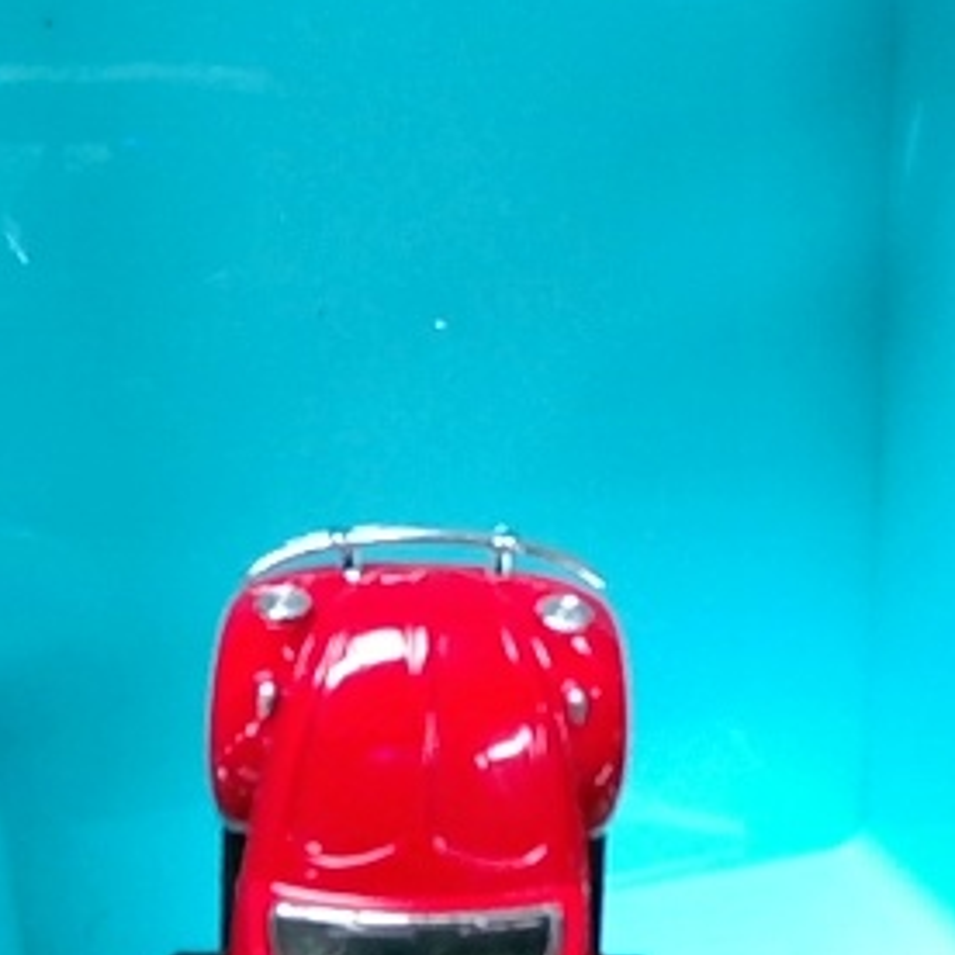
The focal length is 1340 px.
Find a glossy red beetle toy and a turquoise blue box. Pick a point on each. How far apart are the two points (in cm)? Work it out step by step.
Glossy red beetle toy: at (420, 683), depth ≈ 13.6 cm
Turquoise blue box: at (676, 147), depth ≈ 28.5 cm
Offset in the image plane ≈ 10.8 cm
Depth offset = 28.5 - 13.6 = 14.9 cm
Total distance = √(offset in the image plane² + depth offset²) = √(10.8² + 14.9²) = 18.4 cm
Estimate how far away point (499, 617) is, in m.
0.14
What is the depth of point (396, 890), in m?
0.13
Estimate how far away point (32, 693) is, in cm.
28.4
